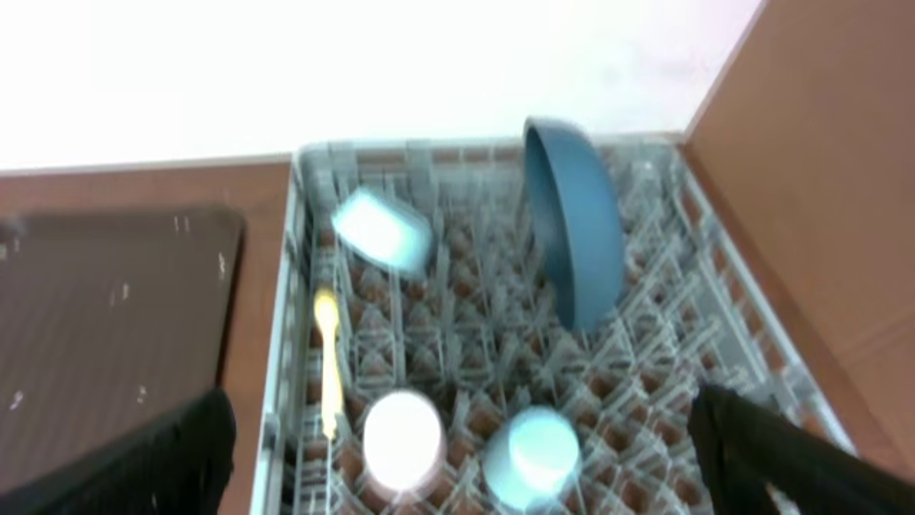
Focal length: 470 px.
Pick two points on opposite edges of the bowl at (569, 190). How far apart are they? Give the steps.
Actual span ≈ 17.1 cm
Edge pixels: (557, 122), (595, 327)
Apparent span = √((595 - 557)² + (327 - 122)²) = 208 px
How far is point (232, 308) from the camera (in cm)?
53.6
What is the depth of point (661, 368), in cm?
50.8
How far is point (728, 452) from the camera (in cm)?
7.6
